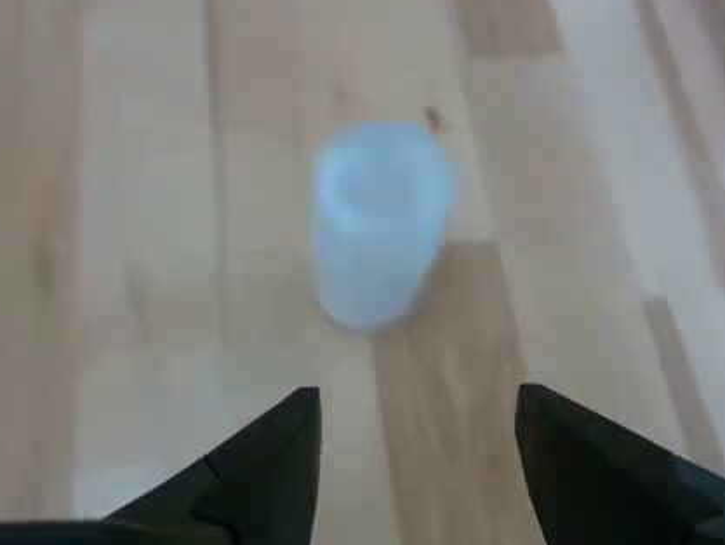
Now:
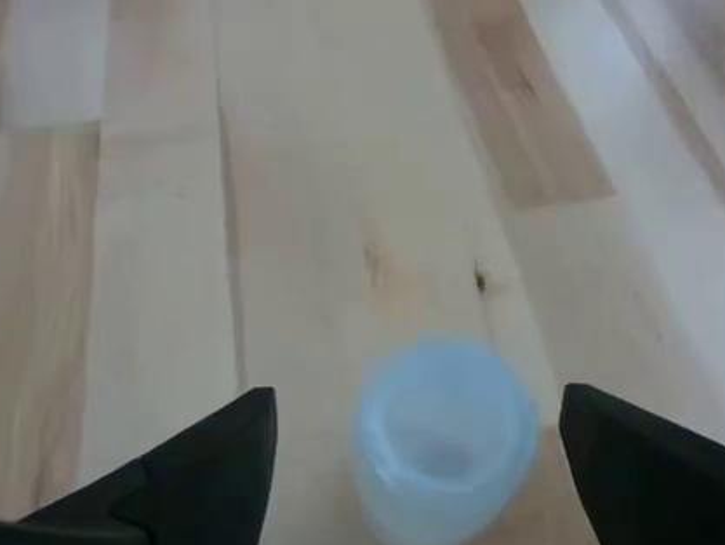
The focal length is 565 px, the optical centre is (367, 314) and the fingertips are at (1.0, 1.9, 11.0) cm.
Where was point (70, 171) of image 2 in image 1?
out of view
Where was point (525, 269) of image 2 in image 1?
[474, 110]
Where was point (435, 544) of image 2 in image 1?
[375, 320]
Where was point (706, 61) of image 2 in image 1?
out of view
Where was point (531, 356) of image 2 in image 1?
[469, 183]
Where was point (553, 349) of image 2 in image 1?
[489, 179]
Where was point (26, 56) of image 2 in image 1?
out of view
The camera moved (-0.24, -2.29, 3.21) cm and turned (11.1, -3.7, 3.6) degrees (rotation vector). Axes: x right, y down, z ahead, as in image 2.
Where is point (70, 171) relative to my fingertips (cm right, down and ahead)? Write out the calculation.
Match in image 1: out of view, so can't triangulate
Depth: about 22.1 cm
Right of the camera = (x - centre x) * depth / focal length = (70 - 367) * 22.1 / 565 = -11.6 cm
Down from the camera = (y - centre y) * depth / focal length = (171 - 314) * 22.1 / 565 = -5.6 cm
Offset = (right, down, depth) - fingertips = (-11.6, -5.6, 22.1) - (1.0, 1.9, 11.0) = (-12.6, -7.5, 11.1) cm
Between the fingers? no
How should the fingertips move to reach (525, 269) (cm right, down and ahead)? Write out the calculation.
Match in image 1: (474, 110)
Lens distortion: small
With the camera's turn undone = (474, 110) rotated by (-11.1, 3.7, -3.6) degrees = (497, 218)
Shift in y = 218 - 269 = -51 px
Pixels from centre = 218 - 314 = -96 px
Depth = (focal length * move down - pixels from centre * move ahead) / shift = (565 * (-2.29) - (-96) * 3.21) / (-51) = (-1293.85 - (-308.16)) / (-51) = -985.69 / (-51) = 19.3 cm
Right of the camera = (x - centre x) * depth / focal length = (525 - 367) * 19.3 / 565 = 5.4 cm
Down from the camera = (y - centre y) * depth / focal length = (269 - 314) * 19.3 / 565 = -1.5 cm
Offset = (right, down, depth) - fingertips = (5.4, -1.5, 19.3) - (1.0, 1.9, 11.0) = (4.4, -3.4, 8.3) cm
Between the fingers? no
